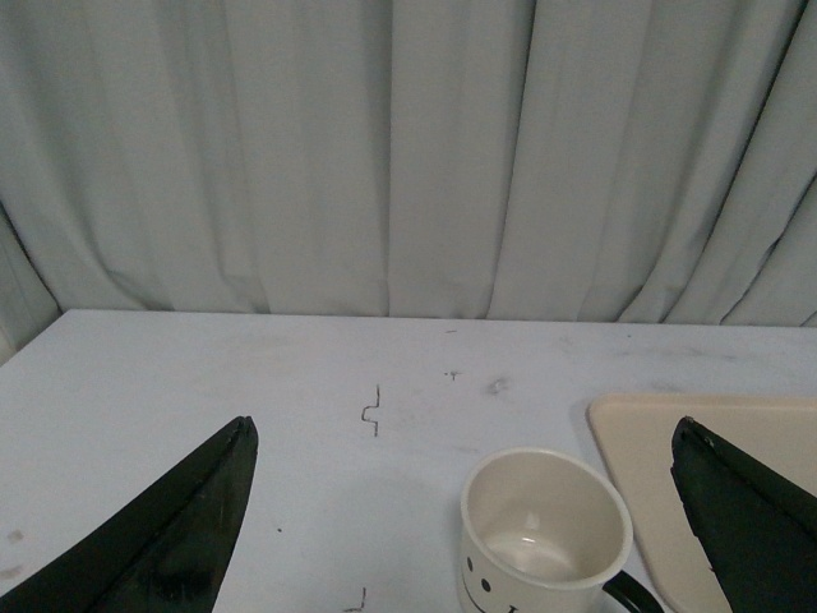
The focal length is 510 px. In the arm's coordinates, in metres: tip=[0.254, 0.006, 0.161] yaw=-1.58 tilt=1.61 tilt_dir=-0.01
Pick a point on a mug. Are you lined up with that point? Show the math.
Mug: pixel (541, 538)
Spot straight below the gripper: below the image
Error right in the image ≈ 0.096 m
Error up in the image ≈ 0.168 m
Image right, in the arm's axes = (cos(yaw), sin(yaw)) = (cos(-1.58), sin(-1.58)) = (-0.009, -1.000)
Image up, in the arm's axes = (-sin(yaw), cos(yaw)) = (1.000, -0.009)
Move = error right × image right + error up × image up = 0.096 × (-0.009, -1.000) + 0.168 × (1.000, -0.009) = (0.167, -0.098) m
Target = tip + move = (0.254, 0.006) + (0.167, -0.098) = (0.421, -0.092) m
Distance to move = √(0.167² + (-0.098)²) = 0.194 m
Lined up (within 0.02 m)? 0.194 ≥ 0.02, so no
